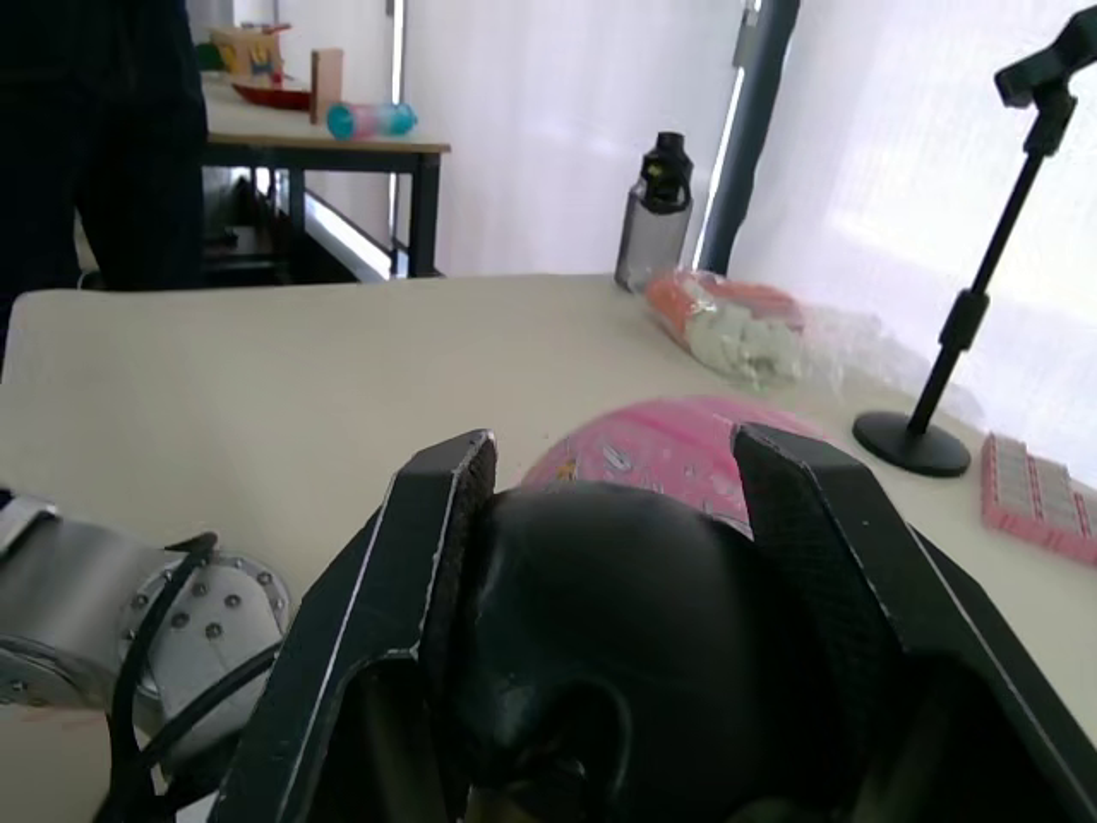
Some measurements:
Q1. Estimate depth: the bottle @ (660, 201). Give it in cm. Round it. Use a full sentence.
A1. The bottle @ (660, 201) lies at roughly 88 cm from the camera.

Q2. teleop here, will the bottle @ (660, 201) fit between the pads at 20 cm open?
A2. Yes

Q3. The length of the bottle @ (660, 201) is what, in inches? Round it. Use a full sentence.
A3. Lengthwise, the bottle @ (660, 201) comes in at around 8 in.

